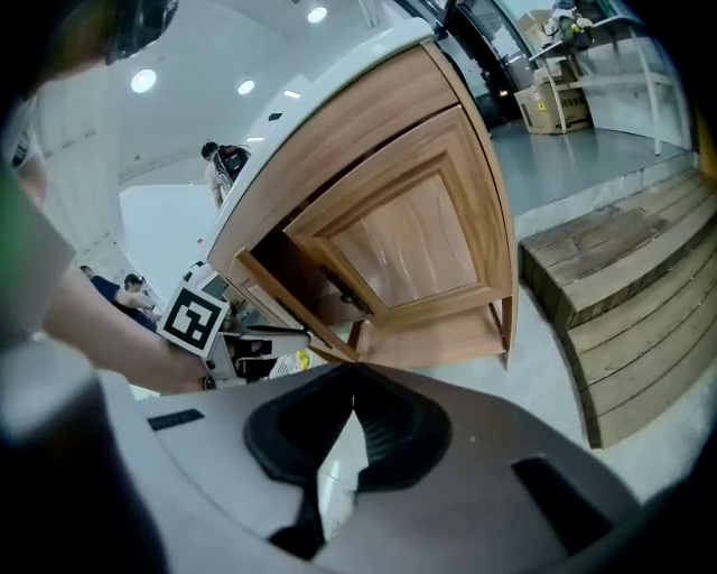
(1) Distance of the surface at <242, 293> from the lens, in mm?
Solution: I'd say 406 mm.
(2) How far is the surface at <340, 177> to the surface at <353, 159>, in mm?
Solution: Best guess: 28 mm.
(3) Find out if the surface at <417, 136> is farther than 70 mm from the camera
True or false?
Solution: True
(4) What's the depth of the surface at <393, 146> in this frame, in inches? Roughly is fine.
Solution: The camera is 6 in from the surface at <393, 146>.
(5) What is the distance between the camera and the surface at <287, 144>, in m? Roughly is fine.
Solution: Its depth is about 0.16 m.
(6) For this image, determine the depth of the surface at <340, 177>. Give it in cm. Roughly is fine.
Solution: Somewhere near 19 cm.
